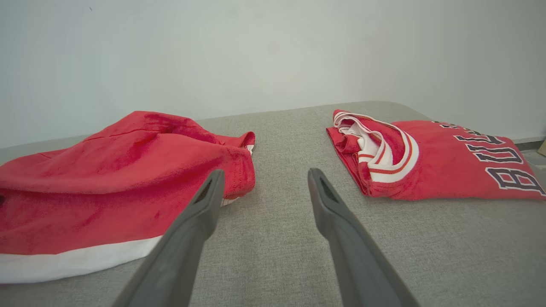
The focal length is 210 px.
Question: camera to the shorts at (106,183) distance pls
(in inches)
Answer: Maybe 7.8 in.

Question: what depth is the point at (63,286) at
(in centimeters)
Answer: The point at (63,286) sits about 16.9 cm away.

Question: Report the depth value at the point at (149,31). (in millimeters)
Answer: 511 mm or so.

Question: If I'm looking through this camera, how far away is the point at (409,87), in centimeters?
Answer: It's 63.5 cm away.

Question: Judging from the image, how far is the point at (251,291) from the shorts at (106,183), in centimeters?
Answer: Just about 16.8 cm.

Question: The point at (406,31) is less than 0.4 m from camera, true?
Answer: No

